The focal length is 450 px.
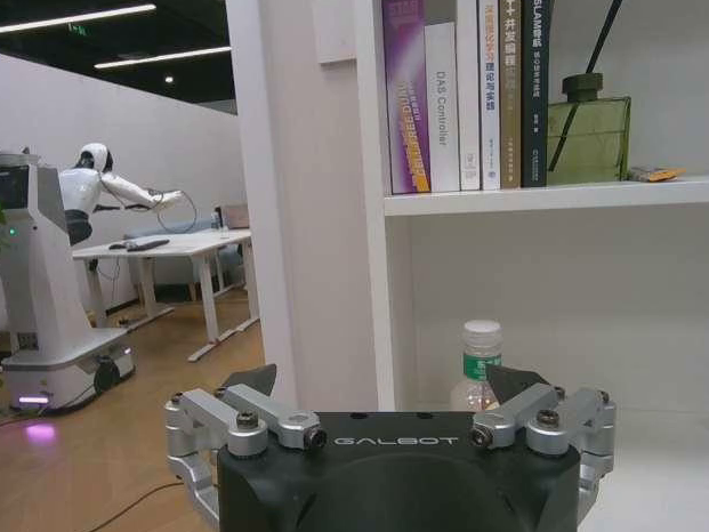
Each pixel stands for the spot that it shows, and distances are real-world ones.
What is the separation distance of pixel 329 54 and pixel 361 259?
31.0 centimetres

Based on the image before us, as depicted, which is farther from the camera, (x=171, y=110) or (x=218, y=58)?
(x=218, y=58)

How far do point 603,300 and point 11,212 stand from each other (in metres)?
2.494

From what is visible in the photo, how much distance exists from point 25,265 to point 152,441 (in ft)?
3.471

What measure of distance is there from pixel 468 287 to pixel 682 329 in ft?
0.991

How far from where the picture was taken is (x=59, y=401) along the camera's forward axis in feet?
7.408

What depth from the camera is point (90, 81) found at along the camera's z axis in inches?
155.77

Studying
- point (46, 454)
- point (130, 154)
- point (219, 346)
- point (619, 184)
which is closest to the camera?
point (619, 184)

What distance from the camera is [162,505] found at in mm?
1602

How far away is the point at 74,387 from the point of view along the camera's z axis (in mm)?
2303

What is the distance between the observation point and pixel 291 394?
778 mm

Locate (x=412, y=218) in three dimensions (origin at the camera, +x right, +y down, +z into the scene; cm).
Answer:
(8.7, -7.1, 67.1)

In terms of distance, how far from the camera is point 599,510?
47.2 cm

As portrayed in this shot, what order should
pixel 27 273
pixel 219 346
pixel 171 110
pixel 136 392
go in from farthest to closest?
pixel 171 110 → pixel 219 346 → pixel 136 392 → pixel 27 273

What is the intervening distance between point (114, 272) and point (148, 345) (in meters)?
1.139

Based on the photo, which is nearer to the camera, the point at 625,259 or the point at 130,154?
the point at 625,259

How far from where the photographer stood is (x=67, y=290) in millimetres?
2318

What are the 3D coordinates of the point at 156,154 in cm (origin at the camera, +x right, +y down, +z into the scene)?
(-204.4, -115.4, 465.7)

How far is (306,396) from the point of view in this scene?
0.791 meters

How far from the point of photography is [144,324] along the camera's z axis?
147.02 inches

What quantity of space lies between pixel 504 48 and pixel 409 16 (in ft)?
0.333

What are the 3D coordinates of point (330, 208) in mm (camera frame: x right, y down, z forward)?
(-37, -91, 709)

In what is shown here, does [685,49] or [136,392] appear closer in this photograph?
[685,49]
